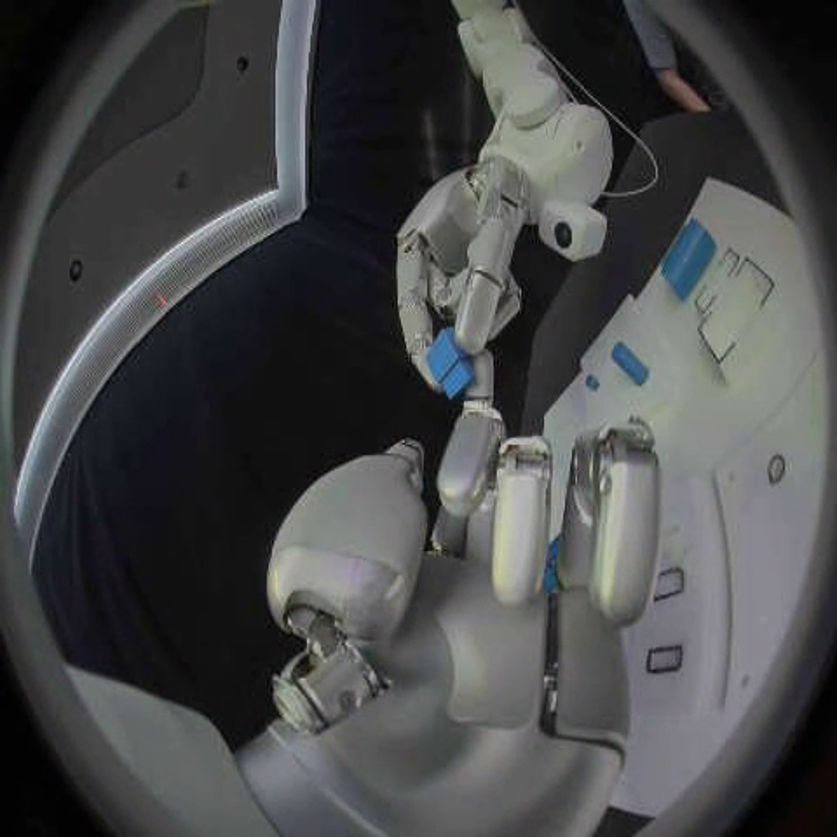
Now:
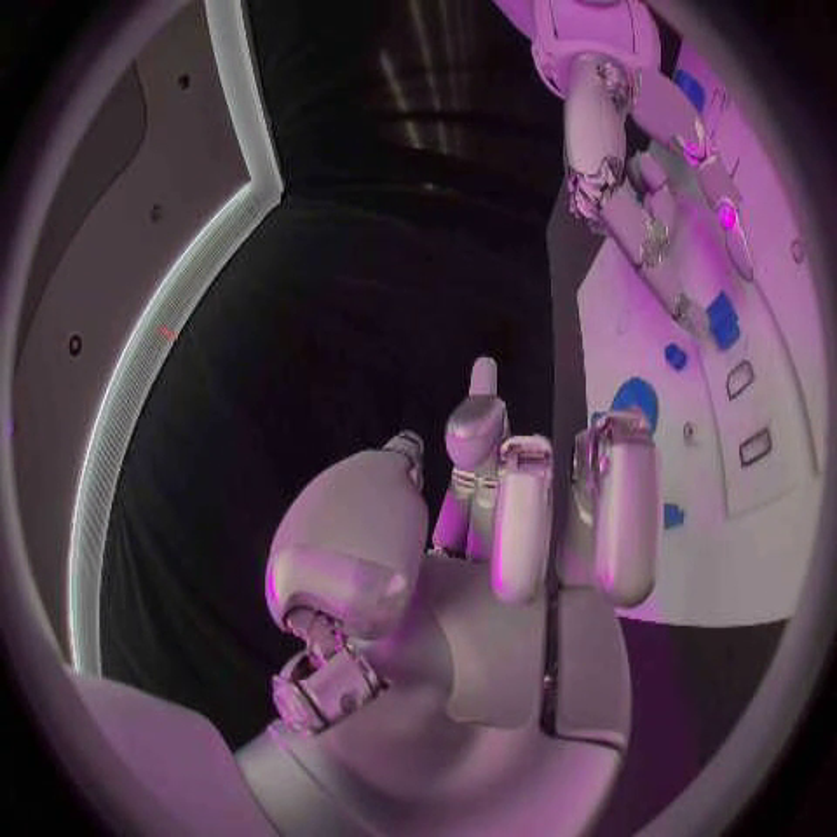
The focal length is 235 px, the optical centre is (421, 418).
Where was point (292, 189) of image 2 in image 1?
[313, 212]
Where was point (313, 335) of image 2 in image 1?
[296, 365]
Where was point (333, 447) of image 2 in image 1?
[291, 483]
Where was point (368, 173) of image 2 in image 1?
[386, 224]
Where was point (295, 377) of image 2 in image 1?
[270, 400]
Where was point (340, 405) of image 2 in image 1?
[307, 444]
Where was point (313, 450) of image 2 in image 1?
[271, 479]
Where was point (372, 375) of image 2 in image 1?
[343, 426]
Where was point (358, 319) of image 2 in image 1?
[342, 366]
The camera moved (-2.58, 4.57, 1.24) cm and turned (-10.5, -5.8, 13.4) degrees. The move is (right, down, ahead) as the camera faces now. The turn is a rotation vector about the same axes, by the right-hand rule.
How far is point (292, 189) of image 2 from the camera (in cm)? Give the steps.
In image 1: (313, 212)
Lens distortion: too large to triangulate
Depth ≈ 116.5 cm
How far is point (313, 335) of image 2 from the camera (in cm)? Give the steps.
In image 1: (296, 365)
Lens distortion: too large to triangulate
Depth ≈ 83.0 cm
